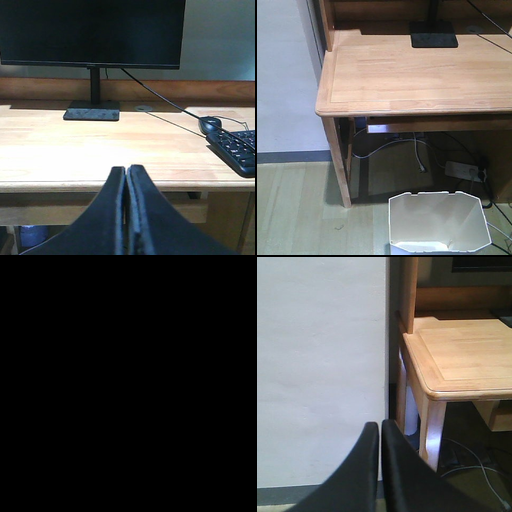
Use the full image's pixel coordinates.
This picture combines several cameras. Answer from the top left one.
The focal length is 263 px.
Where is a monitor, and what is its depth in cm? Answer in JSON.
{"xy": [90, 31], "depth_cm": 77.1}
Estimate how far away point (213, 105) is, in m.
0.977
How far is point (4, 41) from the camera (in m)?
0.770
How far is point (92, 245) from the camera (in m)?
0.060
